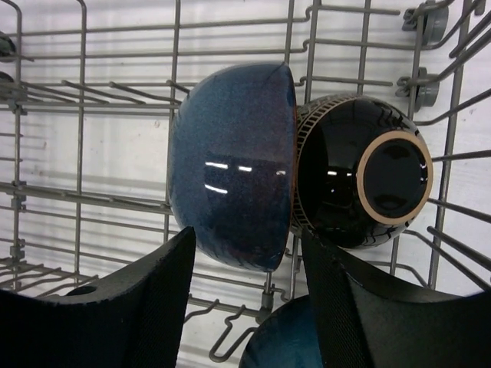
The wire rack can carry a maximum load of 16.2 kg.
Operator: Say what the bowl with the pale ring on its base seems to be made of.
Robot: It seems to be made of glazed ceramic.
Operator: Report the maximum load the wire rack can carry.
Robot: 16.2 kg
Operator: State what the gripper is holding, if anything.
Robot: The gripper doesn't appear to be holding anything.
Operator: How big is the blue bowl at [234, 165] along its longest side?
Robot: I'd put the blue bowl at [234, 165] at 10.8 cm.
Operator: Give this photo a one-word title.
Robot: Dishwasher
